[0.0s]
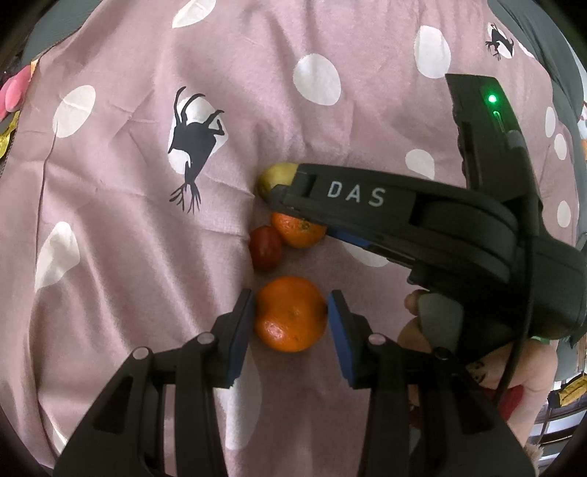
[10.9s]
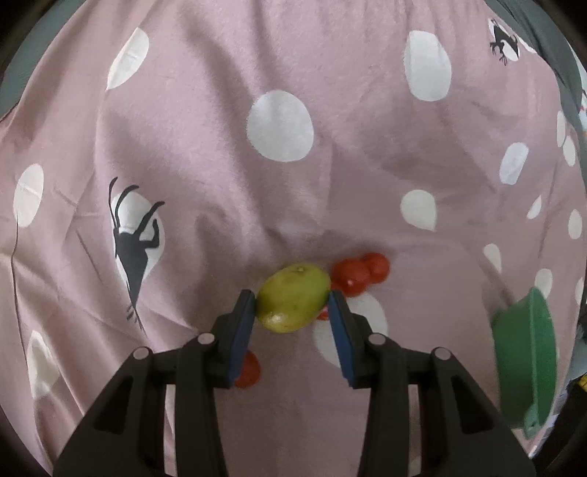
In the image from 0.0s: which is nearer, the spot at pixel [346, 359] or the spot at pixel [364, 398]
The spot at pixel [346, 359] is closer to the camera.
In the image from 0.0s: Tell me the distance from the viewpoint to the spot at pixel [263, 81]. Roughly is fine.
Depth: 18 centimetres.
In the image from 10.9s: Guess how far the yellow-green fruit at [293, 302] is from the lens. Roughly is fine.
Its depth is about 11 centimetres.
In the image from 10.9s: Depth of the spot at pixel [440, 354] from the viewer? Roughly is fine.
The spot at pixel [440, 354] sits about 6 centimetres away.
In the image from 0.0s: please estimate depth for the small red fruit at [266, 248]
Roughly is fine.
The camera is 15 centimetres from the small red fruit at [266, 248].
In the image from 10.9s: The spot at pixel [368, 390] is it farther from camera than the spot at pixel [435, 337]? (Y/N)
N
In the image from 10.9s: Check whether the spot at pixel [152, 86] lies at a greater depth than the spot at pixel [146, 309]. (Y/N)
Y
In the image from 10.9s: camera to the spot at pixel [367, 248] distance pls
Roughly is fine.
I'd estimate 19 centimetres.
